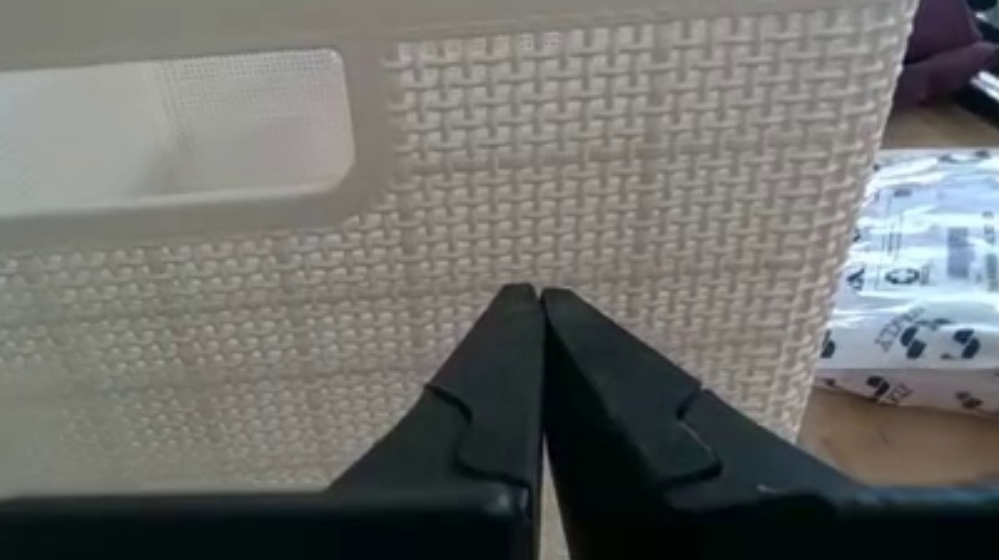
### The white printed packet seen at (x=975, y=324) — how far ahead of the fingertips along the approach axis? Measure in inches. A rough figure will do. Leave out the unit.
6

### How far across, left or right, is the white printed packet seen at (x=975, y=324) from the jaws? Measure in inches. A rough figure will do. Leave out the unit. Count right as positive.
+6

### Need the vertical delta between the gripper's pointing axis and the white printed packet seen at (x=975, y=324) in gripper coordinates. Measure in inches. A rough figure will do. Leave out the unit. Count up as positive.
-3

